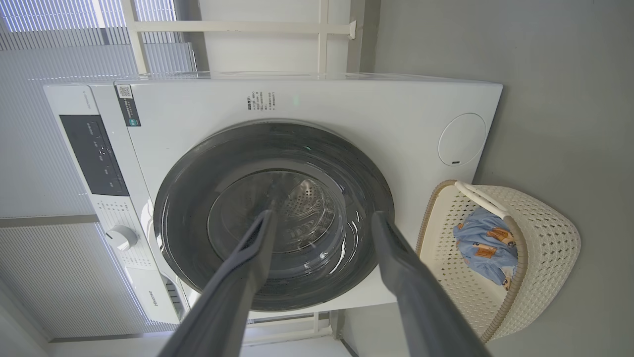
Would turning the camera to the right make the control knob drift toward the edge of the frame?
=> yes
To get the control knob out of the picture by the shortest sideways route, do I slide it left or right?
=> left
